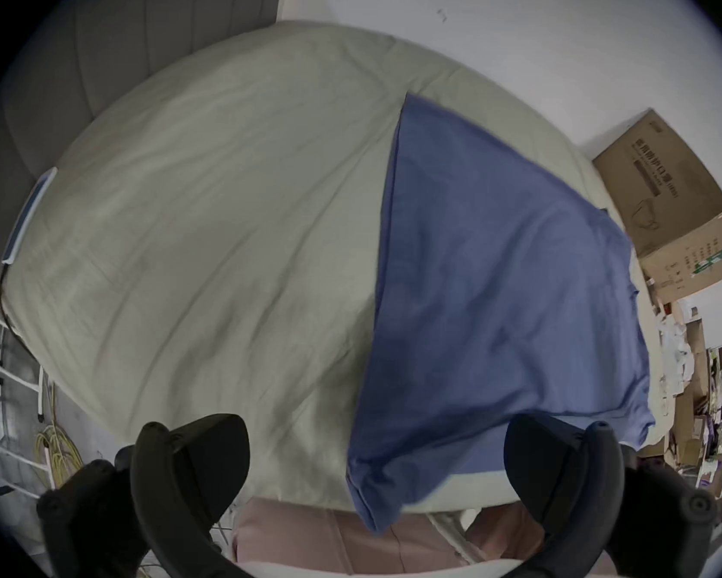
Need to know if the spot at pixel x=483, y=105 is further from the camera than the spot at pixel x=358, y=278.

yes

Distance of the spot at pixel x=179, y=189 from the lens, in millimetres?

170

The spot at pixel x=311, y=136 or the spot at pixel x=323, y=408: which one is nearer the camera?

spot at pixel x=323, y=408

Tell me the distance from the camera to the spot at pixel x=400, y=235. (Unit: millimetres)

198

Does the spot at pixel x=286, y=116 fall at a range of less than 320 mm from the camera?

yes

